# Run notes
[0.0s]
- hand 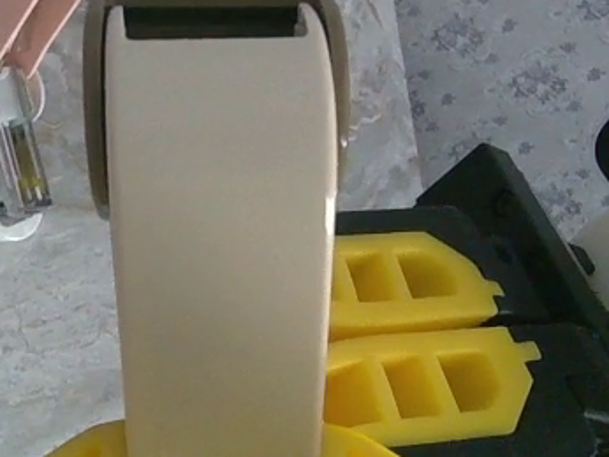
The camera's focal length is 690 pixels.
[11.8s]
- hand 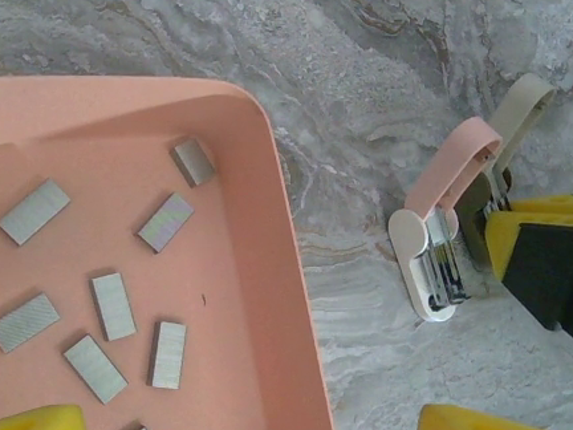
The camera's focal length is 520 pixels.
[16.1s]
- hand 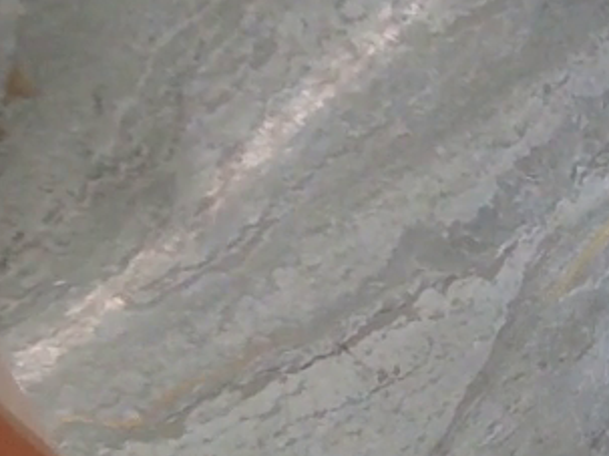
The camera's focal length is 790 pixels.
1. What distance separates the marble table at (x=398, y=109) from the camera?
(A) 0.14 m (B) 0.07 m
(A) 0.14 m
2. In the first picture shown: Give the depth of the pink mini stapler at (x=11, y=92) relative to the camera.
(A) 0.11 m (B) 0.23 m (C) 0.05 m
(B) 0.23 m
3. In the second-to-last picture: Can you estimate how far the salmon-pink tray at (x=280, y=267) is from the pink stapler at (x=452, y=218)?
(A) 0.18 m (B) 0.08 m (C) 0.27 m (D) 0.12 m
(D) 0.12 m
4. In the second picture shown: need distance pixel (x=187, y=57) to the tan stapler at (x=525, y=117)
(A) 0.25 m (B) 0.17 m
(B) 0.17 m
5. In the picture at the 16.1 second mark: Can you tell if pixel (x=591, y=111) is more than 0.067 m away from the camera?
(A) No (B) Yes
(B) Yes
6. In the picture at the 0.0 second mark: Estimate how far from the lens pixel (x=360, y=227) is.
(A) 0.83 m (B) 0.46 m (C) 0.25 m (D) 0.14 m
(D) 0.14 m
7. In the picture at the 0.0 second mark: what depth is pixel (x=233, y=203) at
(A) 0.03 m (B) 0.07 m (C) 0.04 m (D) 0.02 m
(B) 0.07 m
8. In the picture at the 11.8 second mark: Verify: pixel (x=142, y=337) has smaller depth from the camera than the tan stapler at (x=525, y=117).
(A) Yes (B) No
(A) Yes
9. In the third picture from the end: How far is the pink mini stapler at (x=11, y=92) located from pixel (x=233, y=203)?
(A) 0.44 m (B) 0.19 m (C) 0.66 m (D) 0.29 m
(B) 0.19 m
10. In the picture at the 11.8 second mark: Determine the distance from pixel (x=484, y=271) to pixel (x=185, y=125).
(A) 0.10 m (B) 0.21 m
(B) 0.21 m
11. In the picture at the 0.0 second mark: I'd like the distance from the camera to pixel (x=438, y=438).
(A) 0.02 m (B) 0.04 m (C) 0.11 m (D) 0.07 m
(C) 0.11 m
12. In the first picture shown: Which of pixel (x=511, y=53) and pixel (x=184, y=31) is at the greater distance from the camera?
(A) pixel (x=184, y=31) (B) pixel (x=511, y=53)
(B) pixel (x=511, y=53)
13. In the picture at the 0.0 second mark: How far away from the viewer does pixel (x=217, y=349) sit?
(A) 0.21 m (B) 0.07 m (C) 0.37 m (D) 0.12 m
(B) 0.07 m
